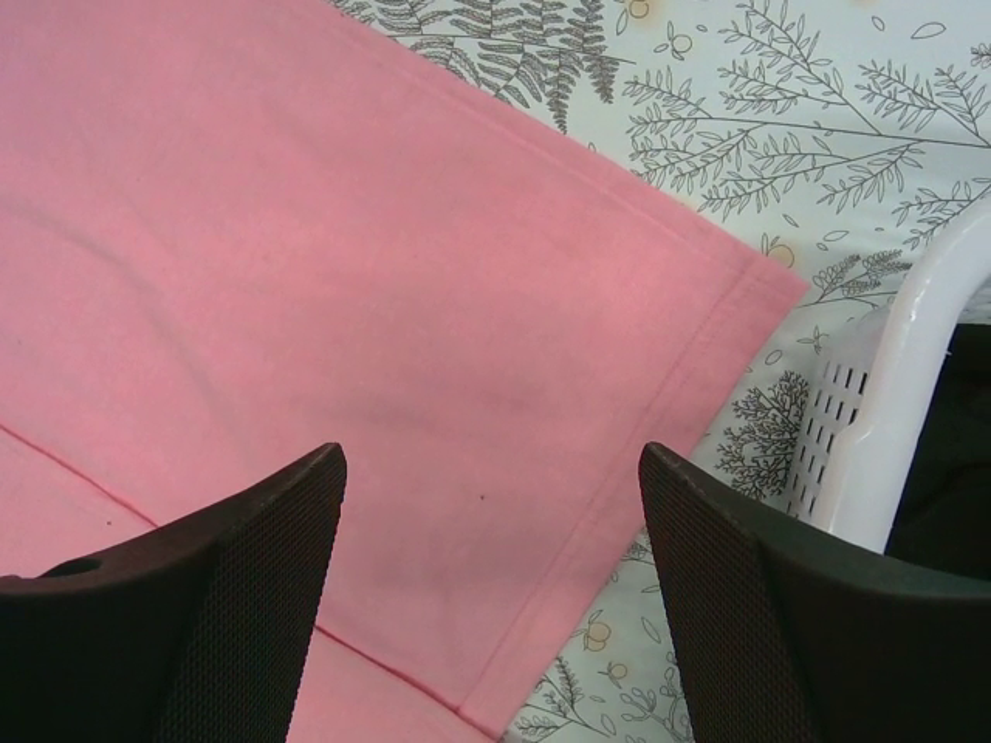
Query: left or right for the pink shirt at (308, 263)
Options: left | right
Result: left
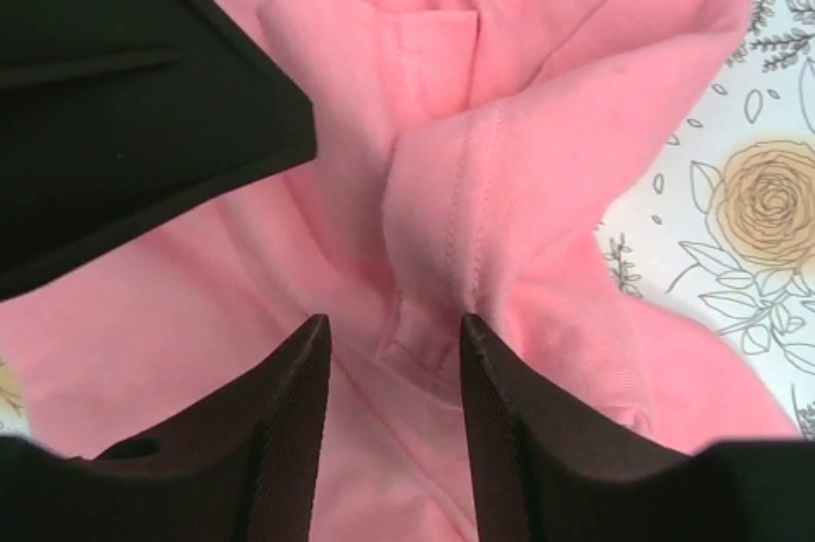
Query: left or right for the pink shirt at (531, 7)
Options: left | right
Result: right
